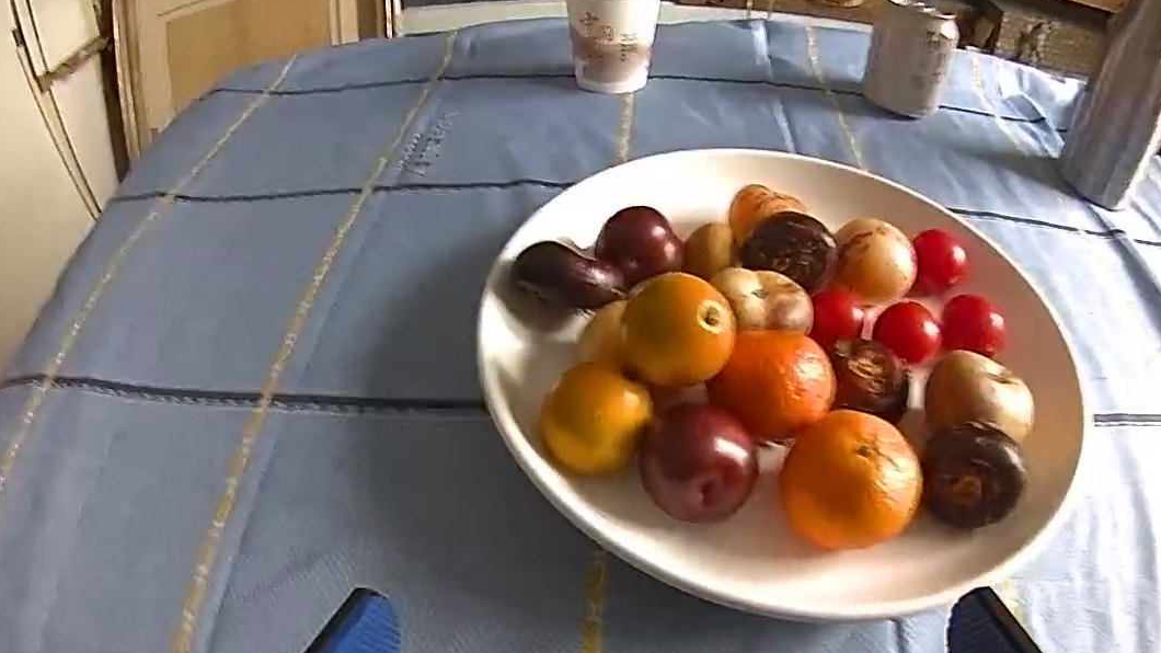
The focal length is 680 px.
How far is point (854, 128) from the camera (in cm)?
44.8
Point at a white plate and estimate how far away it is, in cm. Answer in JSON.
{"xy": [750, 564], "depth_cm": 22.0}
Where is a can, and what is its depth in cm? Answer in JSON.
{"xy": [915, 39], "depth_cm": 41.7}
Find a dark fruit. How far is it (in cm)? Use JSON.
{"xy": [696, 460], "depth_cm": 21.2}
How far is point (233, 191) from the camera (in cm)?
36.2
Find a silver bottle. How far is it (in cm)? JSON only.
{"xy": [1128, 109], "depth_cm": 36.9}
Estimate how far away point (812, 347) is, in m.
0.23
